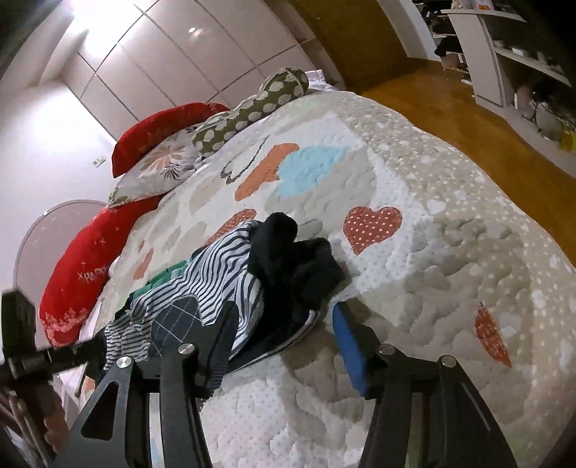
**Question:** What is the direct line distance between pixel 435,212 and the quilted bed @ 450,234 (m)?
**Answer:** 0.022

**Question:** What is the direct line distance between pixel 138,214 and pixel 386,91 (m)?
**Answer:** 2.179

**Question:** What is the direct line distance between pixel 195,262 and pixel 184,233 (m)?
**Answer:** 0.176

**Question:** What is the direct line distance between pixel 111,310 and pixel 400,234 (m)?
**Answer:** 0.622

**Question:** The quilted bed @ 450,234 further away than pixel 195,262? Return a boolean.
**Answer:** false

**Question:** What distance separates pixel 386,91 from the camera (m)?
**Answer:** 1.529

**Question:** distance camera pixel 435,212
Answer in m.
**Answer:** 0.127

